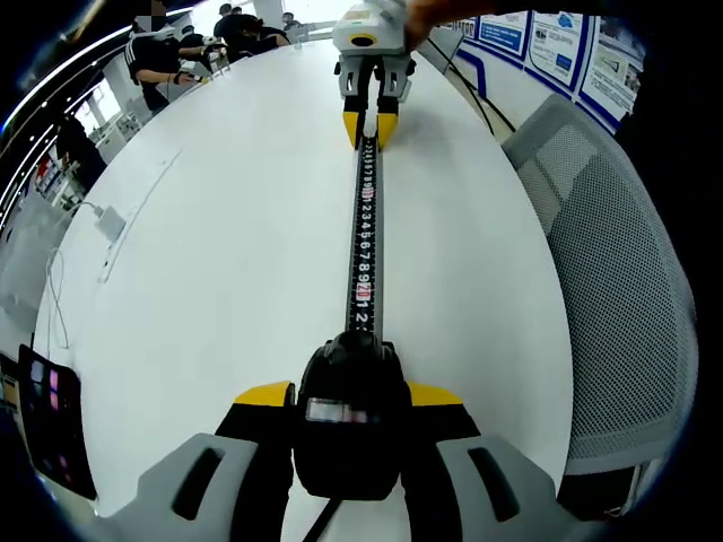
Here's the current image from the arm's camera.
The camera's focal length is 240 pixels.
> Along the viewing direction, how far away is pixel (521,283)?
0.184 m.
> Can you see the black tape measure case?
Yes.
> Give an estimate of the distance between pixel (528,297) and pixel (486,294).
0.047 m.
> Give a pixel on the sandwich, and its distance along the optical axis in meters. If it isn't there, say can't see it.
can't see it
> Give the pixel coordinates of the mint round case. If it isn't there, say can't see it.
can't see it
